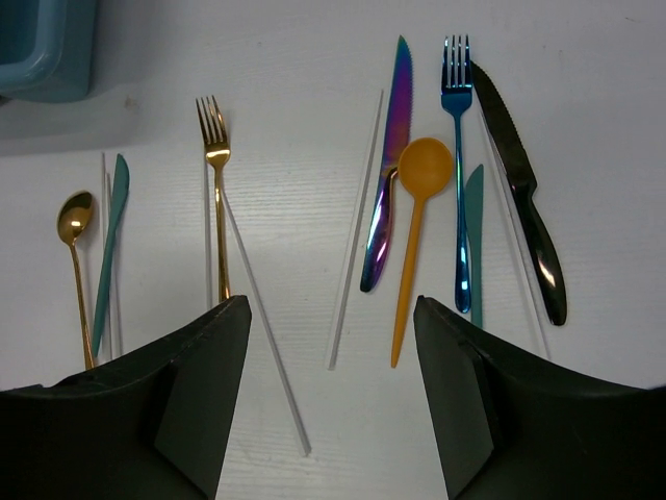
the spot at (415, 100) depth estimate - 0.334m
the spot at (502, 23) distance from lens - 0.326m
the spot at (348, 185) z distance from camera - 0.338m
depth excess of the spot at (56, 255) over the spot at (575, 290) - 0.104m
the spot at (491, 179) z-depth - 0.312m
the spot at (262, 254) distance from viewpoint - 0.347m
